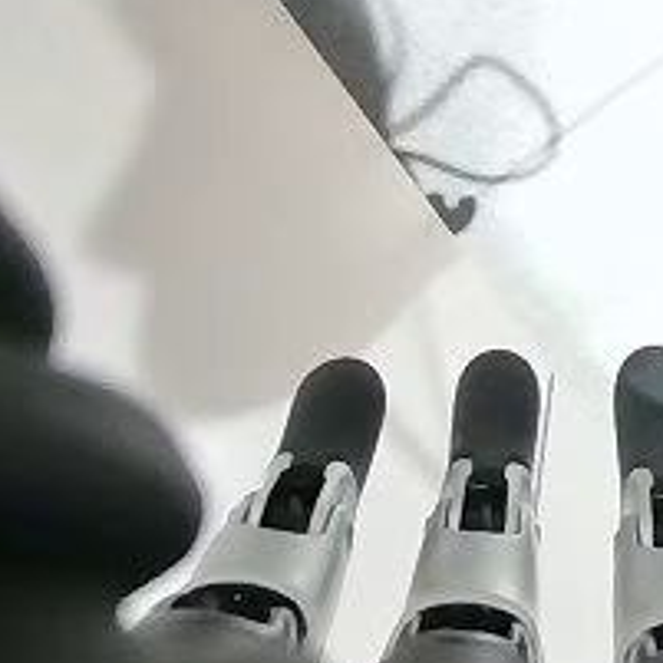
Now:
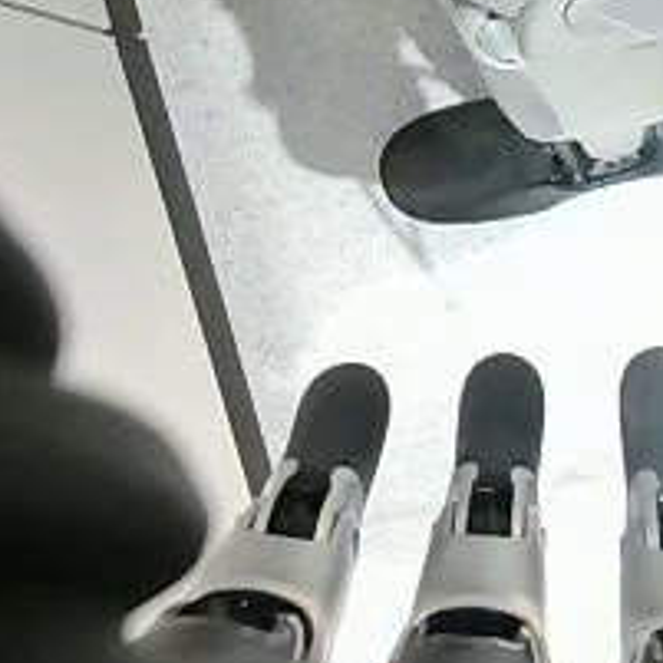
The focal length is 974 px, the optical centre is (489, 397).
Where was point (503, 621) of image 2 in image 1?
on the gripper
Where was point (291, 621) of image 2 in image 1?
on the gripper
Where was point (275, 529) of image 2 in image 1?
on the gripper
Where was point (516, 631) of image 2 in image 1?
on the gripper
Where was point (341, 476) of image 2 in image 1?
on the gripper
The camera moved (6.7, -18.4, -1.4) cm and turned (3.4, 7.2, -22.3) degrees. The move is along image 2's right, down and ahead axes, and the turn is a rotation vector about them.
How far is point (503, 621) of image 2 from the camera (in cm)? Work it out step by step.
Same point in image 1: it moves with the camera, so can't triangulate
Depth ≈ 9.3 cm
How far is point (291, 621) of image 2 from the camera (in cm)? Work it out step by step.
Same point in image 1: it moves with the camera, so can't triangulate
Depth ≈ 9.5 cm
